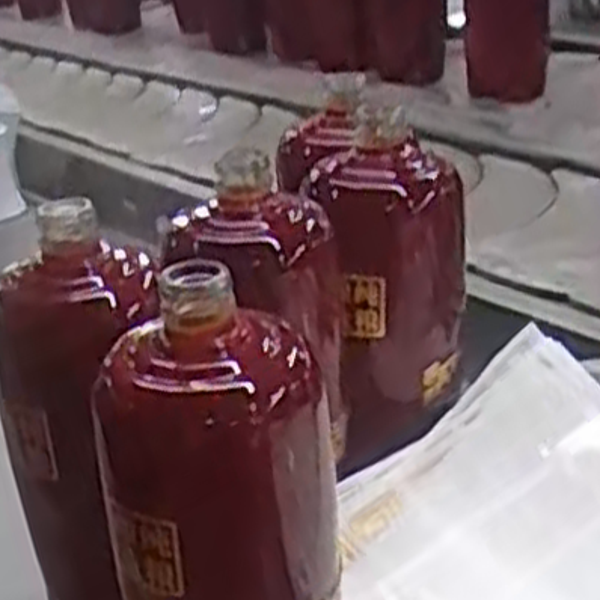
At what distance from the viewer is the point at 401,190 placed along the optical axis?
0.57 meters

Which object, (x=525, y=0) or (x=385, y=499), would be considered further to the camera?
(x=525, y=0)

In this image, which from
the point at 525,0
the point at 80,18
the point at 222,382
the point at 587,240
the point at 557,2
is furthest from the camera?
the point at 80,18

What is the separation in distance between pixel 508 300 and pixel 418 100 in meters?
0.44

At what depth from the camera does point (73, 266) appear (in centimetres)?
45.2

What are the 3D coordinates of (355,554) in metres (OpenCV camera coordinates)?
(0.025, 0.115, 0.504)

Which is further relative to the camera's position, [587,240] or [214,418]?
[587,240]

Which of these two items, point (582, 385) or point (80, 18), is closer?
point (582, 385)

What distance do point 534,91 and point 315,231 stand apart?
756 millimetres

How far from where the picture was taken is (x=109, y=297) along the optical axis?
1.482 ft

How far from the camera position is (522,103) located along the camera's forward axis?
46.44 inches

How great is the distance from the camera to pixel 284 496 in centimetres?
39.3

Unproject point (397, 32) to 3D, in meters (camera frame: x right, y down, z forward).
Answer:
(0.107, -0.297, 1.271)

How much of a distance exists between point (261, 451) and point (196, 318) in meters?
0.05

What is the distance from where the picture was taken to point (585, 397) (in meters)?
0.61

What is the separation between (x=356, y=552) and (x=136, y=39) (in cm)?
149.8

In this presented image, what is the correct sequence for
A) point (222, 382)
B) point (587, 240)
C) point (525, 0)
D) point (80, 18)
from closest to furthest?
point (222, 382), point (587, 240), point (525, 0), point (80, 18)

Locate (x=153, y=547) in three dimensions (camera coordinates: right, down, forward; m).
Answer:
(-0.050, 0.085, 0.375)

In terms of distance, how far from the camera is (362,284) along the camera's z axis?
570 millimetres

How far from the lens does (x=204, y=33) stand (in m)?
1.76

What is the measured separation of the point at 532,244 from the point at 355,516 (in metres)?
0.36

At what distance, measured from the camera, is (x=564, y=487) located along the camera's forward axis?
1.841 ft

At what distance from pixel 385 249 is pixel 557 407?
0.13 meters
